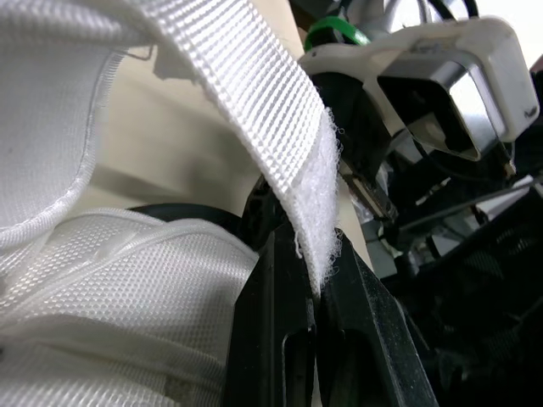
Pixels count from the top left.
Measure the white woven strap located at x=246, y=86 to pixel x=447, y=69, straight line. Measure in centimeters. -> ~8.2cm.
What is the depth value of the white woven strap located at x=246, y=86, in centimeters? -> ~5.9cm.
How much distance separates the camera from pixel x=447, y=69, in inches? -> ~4.2in.
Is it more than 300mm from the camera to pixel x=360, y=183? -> No.
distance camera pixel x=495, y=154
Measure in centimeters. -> ~13.7cm.
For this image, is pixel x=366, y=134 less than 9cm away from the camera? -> No.
